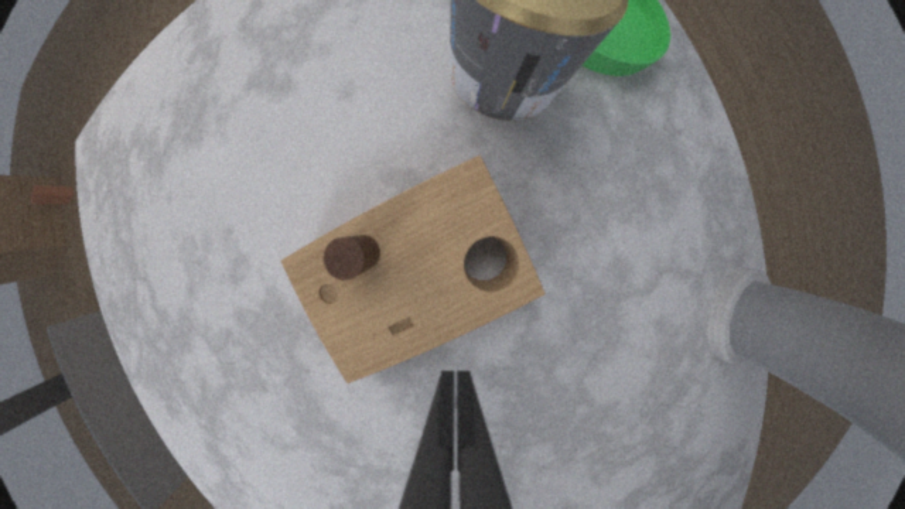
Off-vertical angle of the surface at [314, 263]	90°
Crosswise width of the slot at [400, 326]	0.6 centimeters
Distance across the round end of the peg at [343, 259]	1.9 centimeters
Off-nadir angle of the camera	5°
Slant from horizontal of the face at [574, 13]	2°
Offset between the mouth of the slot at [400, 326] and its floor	0.4 centimeters
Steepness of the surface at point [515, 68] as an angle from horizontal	90°
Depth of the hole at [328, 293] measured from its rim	0.3 centimeters
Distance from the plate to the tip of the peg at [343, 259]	3.2 centimeters
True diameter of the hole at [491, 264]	2.9 centimeters
